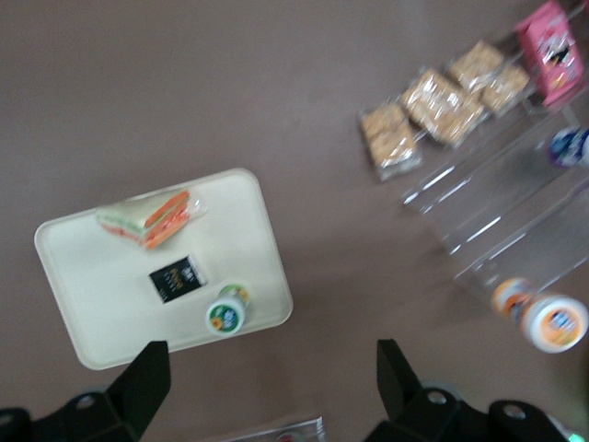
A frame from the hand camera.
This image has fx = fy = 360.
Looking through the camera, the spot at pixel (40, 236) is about 58.5 cm away.
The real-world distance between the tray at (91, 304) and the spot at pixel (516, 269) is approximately 72.0 cm.
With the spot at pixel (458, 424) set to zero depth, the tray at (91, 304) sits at 51.1 cm.
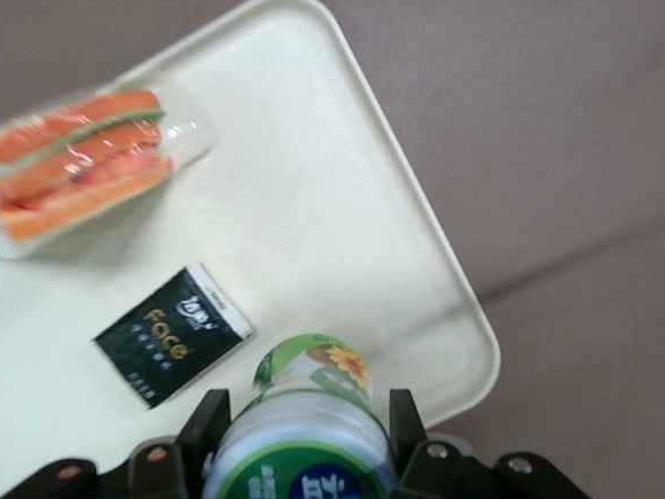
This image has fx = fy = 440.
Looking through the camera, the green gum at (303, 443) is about 11.1 cm away.
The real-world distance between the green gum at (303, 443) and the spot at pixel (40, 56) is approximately 28.7 cm.
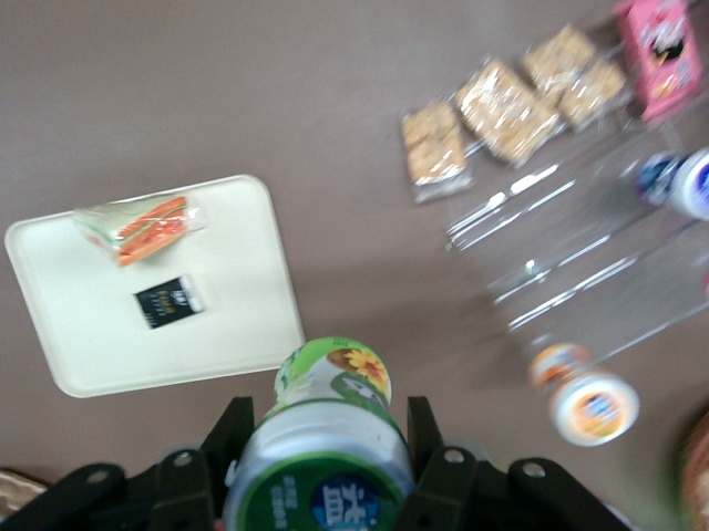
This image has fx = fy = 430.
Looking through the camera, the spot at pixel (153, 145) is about 55.1 cm away.
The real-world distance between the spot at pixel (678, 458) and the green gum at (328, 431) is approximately 68.9 cm.
